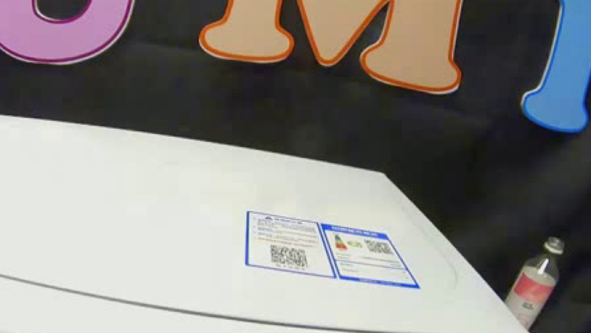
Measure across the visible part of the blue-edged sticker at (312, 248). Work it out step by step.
Real size ≈ 8.0 cm
Edge pixels: (245, 237), (405, 263)
Apparent size = sqrt((405 - 245)^2 + (263 - 237)^2) = 162 px
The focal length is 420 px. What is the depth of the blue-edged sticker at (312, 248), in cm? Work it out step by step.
Distance = focal length * real size / apparent size = 420 * 8.0 / 162 = 20.7 cm
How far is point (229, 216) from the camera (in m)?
0.212
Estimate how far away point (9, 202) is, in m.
0.182
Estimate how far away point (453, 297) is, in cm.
17.4
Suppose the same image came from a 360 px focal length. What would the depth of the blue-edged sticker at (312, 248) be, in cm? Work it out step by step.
Distance = focal length * real size / apparent size = 360 * 8.0 / 162 = 17.8 cm
